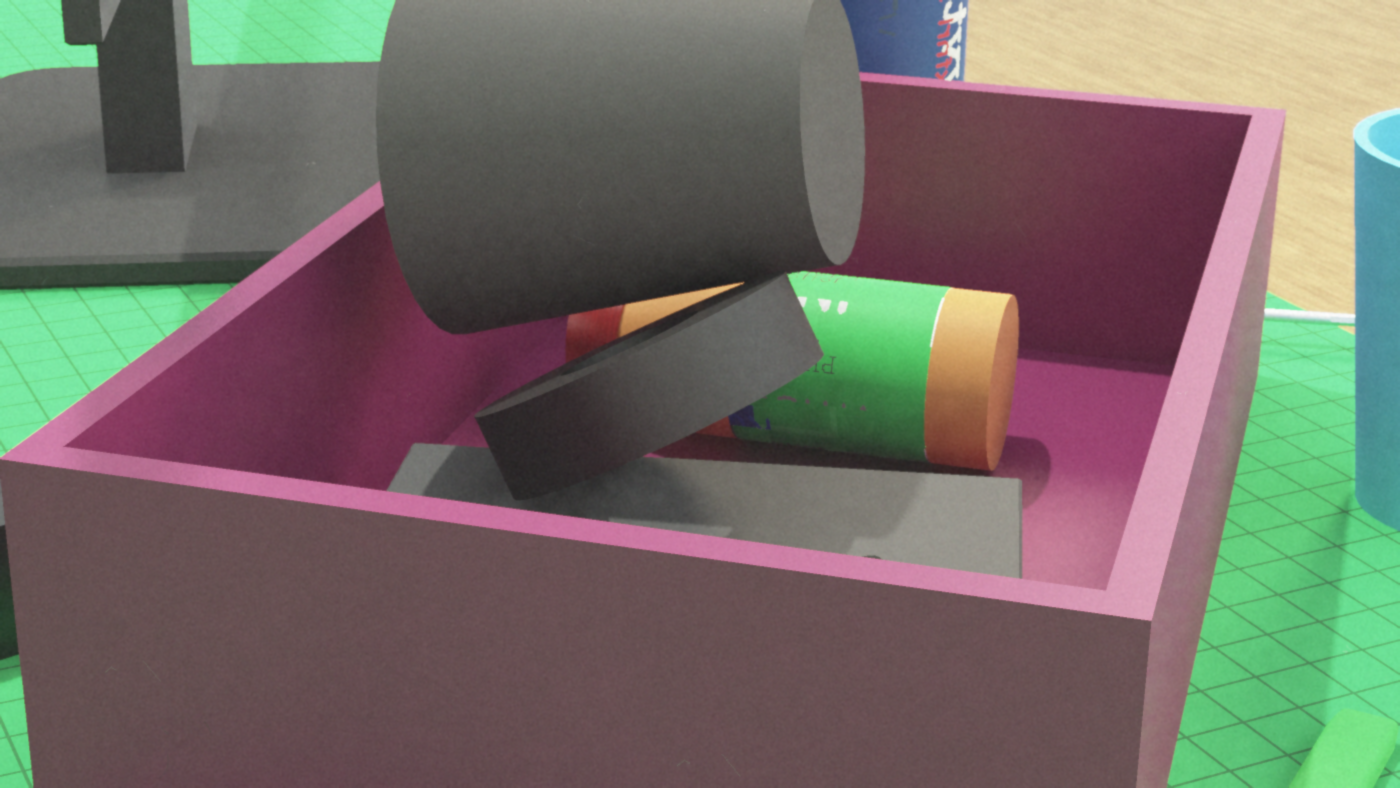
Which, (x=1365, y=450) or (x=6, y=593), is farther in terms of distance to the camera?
(x=1365, y=450)

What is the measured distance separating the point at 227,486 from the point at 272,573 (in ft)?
0.055

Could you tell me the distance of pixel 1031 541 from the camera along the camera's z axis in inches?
22.42

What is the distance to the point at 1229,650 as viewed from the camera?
1.733ft

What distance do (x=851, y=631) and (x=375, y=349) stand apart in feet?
0.674

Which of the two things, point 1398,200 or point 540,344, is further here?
point 540,344

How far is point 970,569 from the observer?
49.5 centimetres

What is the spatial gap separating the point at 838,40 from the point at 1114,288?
16.3 cm

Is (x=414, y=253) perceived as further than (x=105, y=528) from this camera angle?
Yes

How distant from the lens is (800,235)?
51.5 centimetres

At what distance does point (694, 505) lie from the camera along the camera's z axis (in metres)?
0.522

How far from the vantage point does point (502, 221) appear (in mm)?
517

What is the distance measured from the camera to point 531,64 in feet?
1.682

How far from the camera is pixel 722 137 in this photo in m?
0.505

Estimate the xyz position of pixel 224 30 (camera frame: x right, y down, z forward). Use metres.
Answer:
(-0.195, -0.149, 1.010)

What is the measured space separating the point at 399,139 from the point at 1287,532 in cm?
22.9

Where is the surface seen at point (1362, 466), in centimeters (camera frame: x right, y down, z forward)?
(15.9, 1.7, 59.1)
